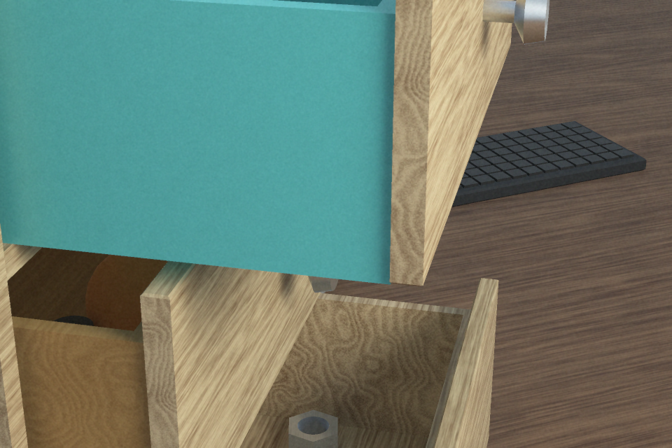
Where along the depth axis is the surface at (397, 369), counting from the camera?
A: 152 centimeters B: 80 centimeters
B: 80 centimeters
Where along the depth axis is the surface at (352, 287), counting from the camera?
A: 105 centimeters B: 260 centimeters C: 165 centimeters
A: 105 centimeters
Where along the depth axis is the nut at (313, 430), counting from the camera?
A: 82 centimeters B: 137 centimeters
A: 82 centimeters
Where along the depth axis is the surface at (180, 153), counting from the camera?
A: 14 centimeters B: 44 centimeters C: 30 centimeters D: 21 centimeters
B: 44 centimeters
Where along the depth axis is the surface at (131, 170), counting from the camera?
A: 44 centimeters B: 20 centimeters
A: 44 centimeters
Where along the depth axis is the surface at (325, 304), counting from the camera?
A: 12 centimeters B: 80 centimeters C: 42 centimeters D: 22 centimeters
B: 80 centimeters
